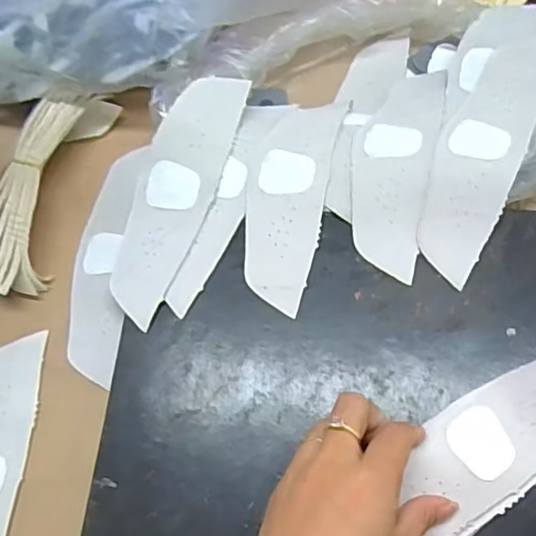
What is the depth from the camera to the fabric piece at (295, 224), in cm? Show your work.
Edges: (333, 104), (287, 316)
True size parallel to the image plane: about 15.5 cm
Size in the image = sqrt((333 - 287)^2 + (316 - 104)^2) = 217 px
Focal length: about 580 px
Depth = focal length * true size / size in the image = 580 * 15.5 / 217 = 41.4 cm
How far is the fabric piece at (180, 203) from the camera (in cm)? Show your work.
Edges: (219, 77), (130, 319)
True size parallel to the image plane: about 18.3 cm
Size in the image = sqrt((219 - 130)^2 + (319 - 77)^2) = 258 px
Depth = focal length * true size / size in the image = 580 * 18.3 / 258 = 41.1 cm
